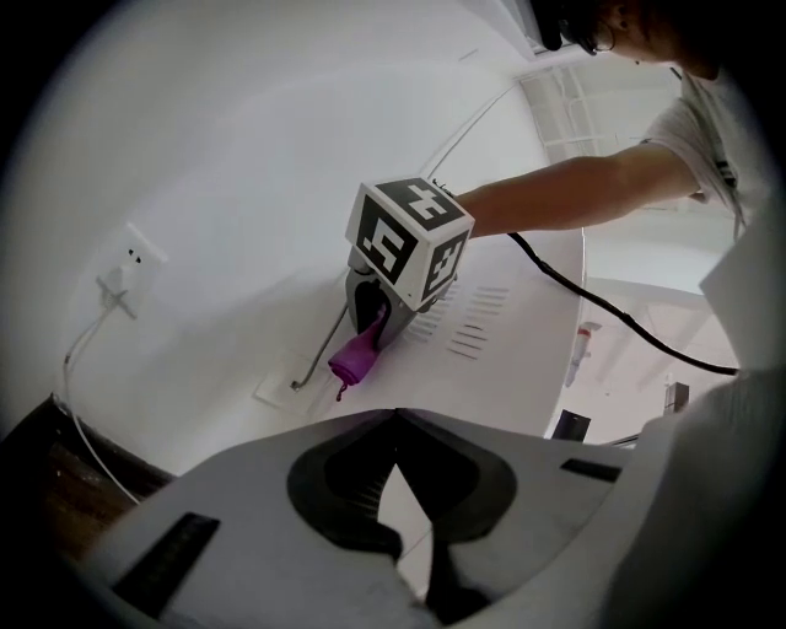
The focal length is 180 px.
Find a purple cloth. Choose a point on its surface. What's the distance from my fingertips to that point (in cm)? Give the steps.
Where the fingertips would meet: pixel (406, 401), depth ≈ 11.0 cm
Purple cloth: pixel (353, 361), depth ≈ 22.0 cm
Forward = object depth - fingertip depth = 22.0 - 11.0 = 11.0 cm
Right of the fingertips ≈ -5.8 cm
Down from the fingertips ≈ 0.3 cm
Total distance = √(forward² + right² + down²) = √(11.0² + (-5.8)² + 0.3²) = 12.4 cm
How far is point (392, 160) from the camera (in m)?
0.299
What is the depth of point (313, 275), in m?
0.259
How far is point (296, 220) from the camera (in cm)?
22.9
